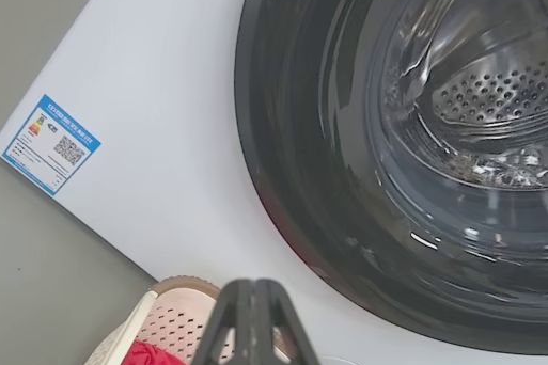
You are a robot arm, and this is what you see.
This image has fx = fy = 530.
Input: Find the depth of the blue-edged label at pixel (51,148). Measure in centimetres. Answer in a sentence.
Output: The depth is 55.0 cm.
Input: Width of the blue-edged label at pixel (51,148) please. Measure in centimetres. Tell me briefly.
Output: Around 6.8 cm, I'd say.
